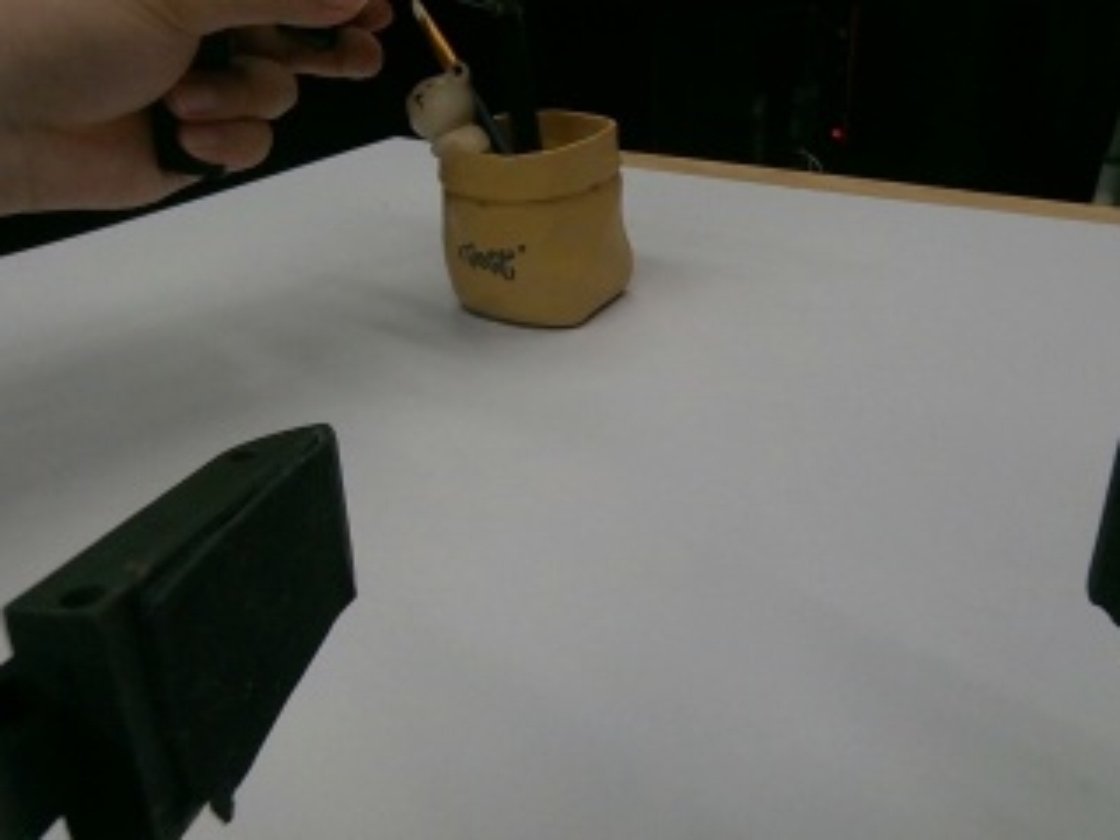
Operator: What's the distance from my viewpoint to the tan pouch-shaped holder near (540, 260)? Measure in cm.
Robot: Around 31cm.
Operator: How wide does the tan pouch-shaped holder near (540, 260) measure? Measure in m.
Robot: It measures about 0.08m.
